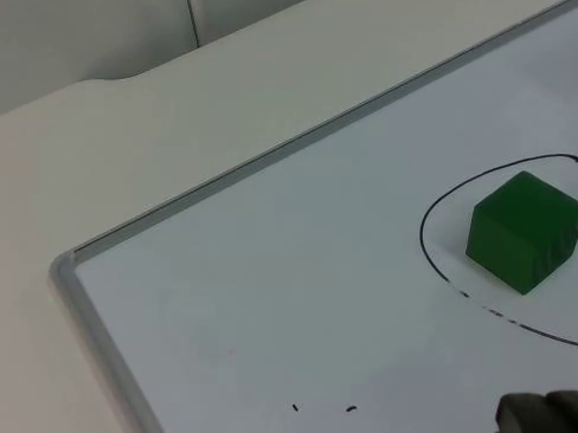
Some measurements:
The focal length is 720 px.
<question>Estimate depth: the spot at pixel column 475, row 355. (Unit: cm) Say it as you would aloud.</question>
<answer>Forty-six centimetres</answer>
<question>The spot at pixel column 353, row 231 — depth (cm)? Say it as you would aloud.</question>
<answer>Fifty-four centimetres</answer>
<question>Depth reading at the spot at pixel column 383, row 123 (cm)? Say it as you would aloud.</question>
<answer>Sixty-one centimetres</answer>
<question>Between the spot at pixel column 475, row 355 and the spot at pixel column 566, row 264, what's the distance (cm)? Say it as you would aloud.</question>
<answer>Ten centimetres</answer>
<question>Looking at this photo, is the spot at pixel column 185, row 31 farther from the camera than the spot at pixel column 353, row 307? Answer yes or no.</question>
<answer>Yes</answer>
